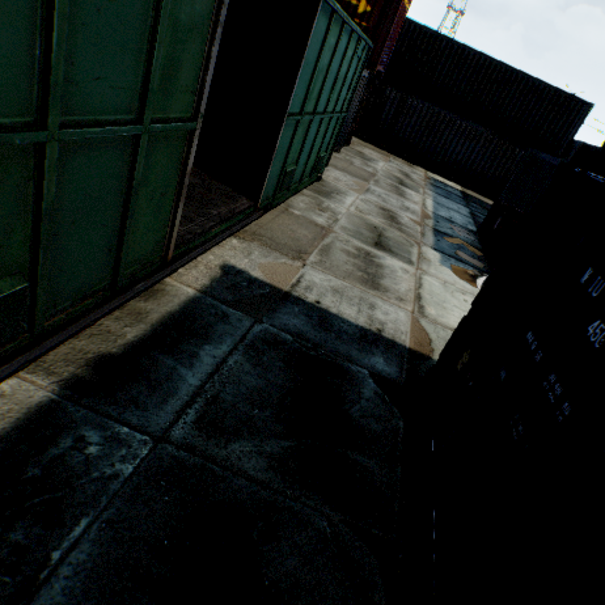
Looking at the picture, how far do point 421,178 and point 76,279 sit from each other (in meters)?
17.6

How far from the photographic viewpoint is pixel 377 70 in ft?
50.2

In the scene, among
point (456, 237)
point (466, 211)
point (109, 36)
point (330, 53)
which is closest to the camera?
point (109, 36)

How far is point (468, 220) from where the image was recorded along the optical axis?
14438 millimetres

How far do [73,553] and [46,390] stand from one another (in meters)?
1.27

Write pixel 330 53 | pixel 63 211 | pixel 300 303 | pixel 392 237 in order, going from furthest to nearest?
pixel 392 237 > pixel 330 53 > pixel 300 303 > pixel 63 211

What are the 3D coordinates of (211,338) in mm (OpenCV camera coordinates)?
(-901, 363, 4425)

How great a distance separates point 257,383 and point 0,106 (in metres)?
2.75

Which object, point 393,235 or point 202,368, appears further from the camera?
point 393,235

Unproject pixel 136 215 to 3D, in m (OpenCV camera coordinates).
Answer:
(-1.41, -0.76, 3.82)

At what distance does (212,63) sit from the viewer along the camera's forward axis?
3.73 metres

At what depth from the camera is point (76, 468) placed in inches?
115

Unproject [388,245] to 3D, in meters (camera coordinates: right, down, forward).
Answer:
(1.90, -1.25, 8.92)

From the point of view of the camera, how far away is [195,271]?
5409mm

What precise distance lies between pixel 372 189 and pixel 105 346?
10736mm

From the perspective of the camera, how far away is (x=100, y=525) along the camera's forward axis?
8.72ft

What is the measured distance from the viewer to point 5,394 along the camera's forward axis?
3203 mm

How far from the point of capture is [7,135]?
228 centimetres

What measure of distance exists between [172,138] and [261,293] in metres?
2.24

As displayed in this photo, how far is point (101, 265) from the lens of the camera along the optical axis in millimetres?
3669

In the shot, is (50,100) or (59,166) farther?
(59,166)

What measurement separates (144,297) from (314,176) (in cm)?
693

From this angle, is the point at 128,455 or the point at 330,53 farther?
the point at 330,53
